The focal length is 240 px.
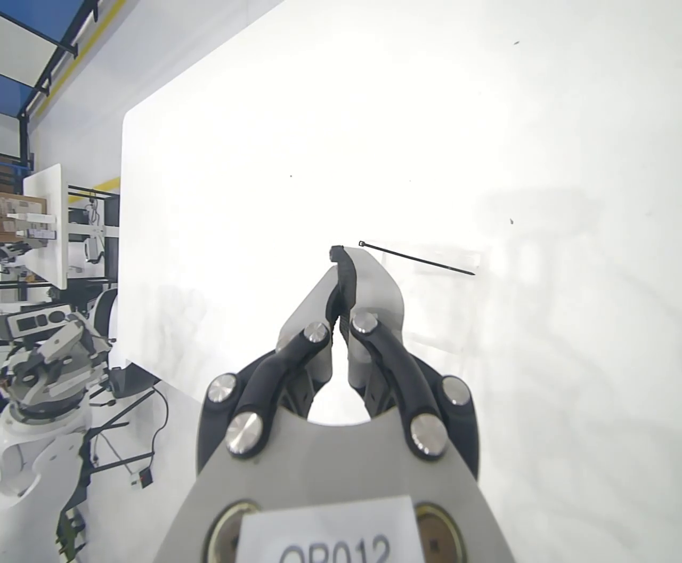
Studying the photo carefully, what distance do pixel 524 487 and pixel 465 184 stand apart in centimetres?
24.1

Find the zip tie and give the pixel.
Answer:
(415, 259)

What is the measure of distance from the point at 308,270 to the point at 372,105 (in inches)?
7.66

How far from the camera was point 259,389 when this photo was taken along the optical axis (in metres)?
0.066

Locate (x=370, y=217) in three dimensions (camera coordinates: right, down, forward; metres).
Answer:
(0.013, -0.049, 0.247)

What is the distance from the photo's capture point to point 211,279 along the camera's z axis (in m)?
0.402

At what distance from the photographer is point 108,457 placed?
2.161m

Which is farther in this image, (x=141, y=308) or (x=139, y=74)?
(x=139, y=74)

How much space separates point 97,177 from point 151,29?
1.342 meters

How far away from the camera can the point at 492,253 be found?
0.626 ft

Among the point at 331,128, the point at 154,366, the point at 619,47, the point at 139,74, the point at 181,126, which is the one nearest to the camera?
the point at 619,47

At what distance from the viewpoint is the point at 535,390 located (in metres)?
0.180

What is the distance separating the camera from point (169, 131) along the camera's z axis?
44.3 cm

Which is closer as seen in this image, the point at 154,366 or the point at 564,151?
the point at 564,151

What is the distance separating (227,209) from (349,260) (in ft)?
1.113

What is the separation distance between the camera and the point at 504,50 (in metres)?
0.183

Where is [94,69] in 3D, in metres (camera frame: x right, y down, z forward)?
(-2.323, -1.723, 2.067)

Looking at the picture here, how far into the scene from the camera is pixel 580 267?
0.166 m

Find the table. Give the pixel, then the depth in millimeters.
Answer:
[266,134], 328 millimeters
